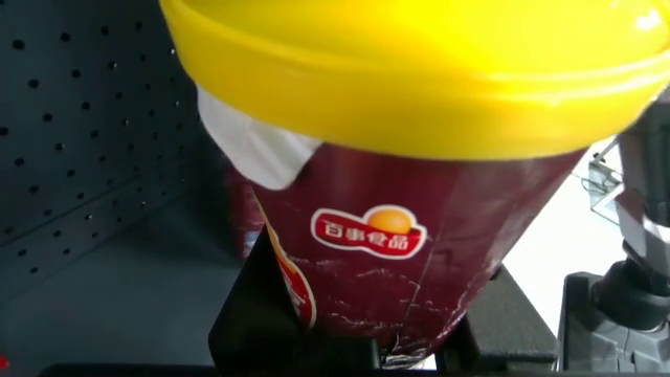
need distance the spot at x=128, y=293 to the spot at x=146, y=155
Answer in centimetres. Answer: That's roughly 12.5cm.
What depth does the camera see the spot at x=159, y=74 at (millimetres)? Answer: About 290mm from the camera.
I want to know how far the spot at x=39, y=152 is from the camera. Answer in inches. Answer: That's 9.4in.
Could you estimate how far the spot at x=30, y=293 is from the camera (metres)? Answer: The depth is 0.277m.
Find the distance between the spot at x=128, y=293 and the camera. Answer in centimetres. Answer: Roughly 29.8cm from the viewpoint.
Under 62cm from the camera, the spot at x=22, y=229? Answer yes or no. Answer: Yes.
